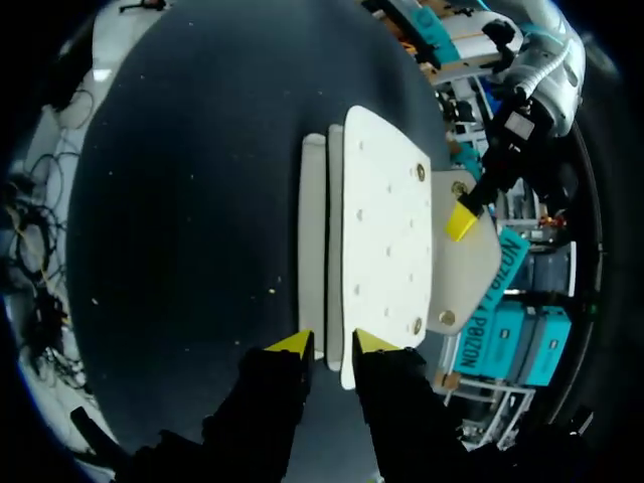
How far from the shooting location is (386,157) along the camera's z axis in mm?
140

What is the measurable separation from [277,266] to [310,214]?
4.4 cm

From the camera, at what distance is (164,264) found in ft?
0.302

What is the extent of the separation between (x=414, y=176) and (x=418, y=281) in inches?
3.69

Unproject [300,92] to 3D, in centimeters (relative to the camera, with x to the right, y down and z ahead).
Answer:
(-3.0, -14.3, 15.3)

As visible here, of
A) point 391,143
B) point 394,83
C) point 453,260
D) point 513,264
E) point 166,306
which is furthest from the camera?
point 513,264

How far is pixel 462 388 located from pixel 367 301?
322.2 cm

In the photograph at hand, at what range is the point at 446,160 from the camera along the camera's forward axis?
501 mm

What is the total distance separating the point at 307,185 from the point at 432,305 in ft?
0.615

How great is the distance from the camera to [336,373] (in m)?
0.197

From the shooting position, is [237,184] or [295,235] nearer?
[237,184]

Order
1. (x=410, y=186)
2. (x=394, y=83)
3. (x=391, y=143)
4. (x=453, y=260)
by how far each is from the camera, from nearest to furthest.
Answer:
1. (x=391, y=143)
2. (x=410, y=186)
3. (x=453, y=260)
4. (x=394, y=83)

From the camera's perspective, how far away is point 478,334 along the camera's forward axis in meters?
0.781

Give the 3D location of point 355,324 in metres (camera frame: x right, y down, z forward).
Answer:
(0.014, 0.046, 0.127)

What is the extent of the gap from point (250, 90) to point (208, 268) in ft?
0.438

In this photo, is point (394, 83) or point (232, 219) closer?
point (232, 219)

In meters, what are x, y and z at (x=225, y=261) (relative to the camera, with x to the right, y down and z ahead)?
(-0.066, 0.007, 0.120)

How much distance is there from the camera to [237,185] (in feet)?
0.407

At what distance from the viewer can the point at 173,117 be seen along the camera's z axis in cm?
8.5

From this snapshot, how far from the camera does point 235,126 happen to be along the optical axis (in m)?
0.118

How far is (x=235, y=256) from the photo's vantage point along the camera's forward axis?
12.5 cm

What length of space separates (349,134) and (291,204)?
68mm

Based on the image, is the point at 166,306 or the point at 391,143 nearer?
the point at 166,306
